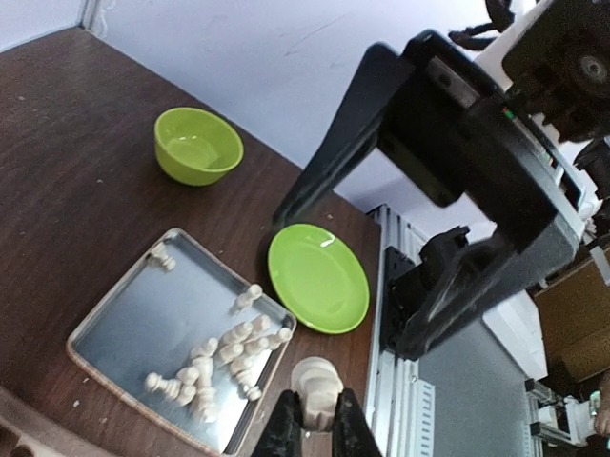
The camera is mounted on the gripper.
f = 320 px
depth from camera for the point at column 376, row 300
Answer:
45.7 centimeters.
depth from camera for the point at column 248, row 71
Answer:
49.7 centimeters.
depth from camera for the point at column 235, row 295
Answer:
32.7 centimeters.
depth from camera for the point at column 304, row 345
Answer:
34.3 centimeters.
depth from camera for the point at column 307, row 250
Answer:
41.7 centimeters.
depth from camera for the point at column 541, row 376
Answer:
60.8 centimeters.
